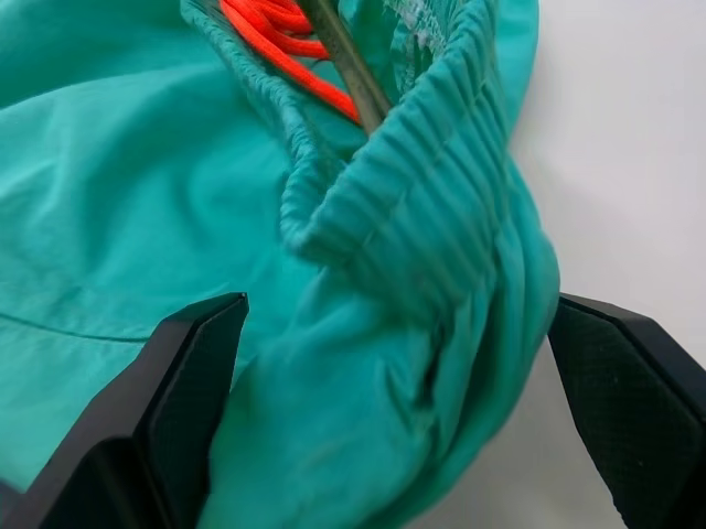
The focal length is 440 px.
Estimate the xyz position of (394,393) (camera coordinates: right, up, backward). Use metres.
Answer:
(0.008, -0.022, -0.075)

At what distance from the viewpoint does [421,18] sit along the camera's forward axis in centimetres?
10.2

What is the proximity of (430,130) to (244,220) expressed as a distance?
0.231ft

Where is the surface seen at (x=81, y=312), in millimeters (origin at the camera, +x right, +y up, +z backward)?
(-69, -12, -111)

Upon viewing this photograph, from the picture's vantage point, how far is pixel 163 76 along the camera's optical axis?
0.457ft

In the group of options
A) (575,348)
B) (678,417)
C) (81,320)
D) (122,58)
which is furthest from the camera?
(122,58)

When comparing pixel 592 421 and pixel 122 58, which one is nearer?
pixel 592 421

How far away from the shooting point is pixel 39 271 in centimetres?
11.4

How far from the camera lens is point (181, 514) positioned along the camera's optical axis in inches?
2.60

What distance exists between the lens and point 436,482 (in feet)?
0.248

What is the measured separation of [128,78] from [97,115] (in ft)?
0.055

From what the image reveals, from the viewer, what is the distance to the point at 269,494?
7.7 centimetres

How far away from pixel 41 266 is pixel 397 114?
105 mm

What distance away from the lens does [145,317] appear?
10.7 cm

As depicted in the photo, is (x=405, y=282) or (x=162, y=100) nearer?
(x=405, y=282)

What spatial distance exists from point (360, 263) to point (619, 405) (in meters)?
0.050

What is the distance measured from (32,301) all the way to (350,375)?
88 mm

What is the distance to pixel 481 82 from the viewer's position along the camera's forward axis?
7.1 cm

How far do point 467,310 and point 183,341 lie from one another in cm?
4.8

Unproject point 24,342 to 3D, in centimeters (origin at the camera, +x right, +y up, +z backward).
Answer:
(-8.0, -1.9, -10.5)

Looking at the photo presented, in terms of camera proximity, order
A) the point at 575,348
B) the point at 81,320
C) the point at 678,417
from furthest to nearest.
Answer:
1. the point at 81,320
2. the point at 575,348
3. the point at 678,417

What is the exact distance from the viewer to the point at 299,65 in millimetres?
129

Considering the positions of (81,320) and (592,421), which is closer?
(592,421)
